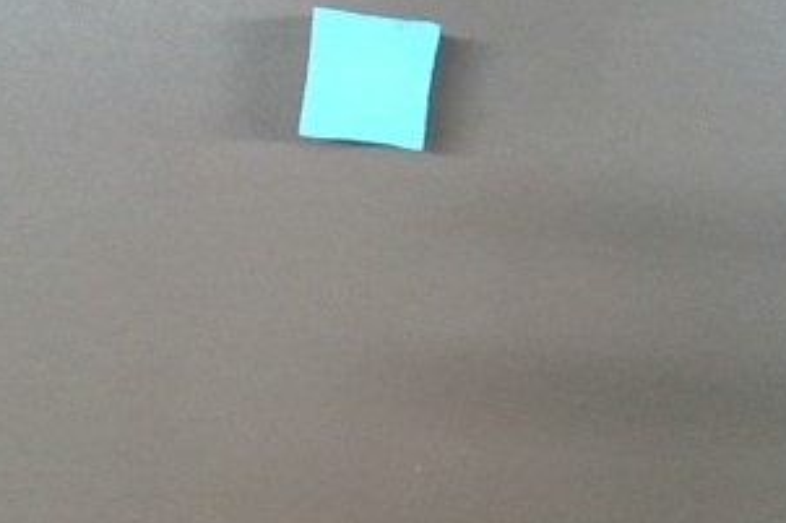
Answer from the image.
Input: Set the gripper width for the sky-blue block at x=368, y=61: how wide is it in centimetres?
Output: ~5.7 centimeters
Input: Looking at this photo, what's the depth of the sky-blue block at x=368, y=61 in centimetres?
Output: ~46.7 centimeters
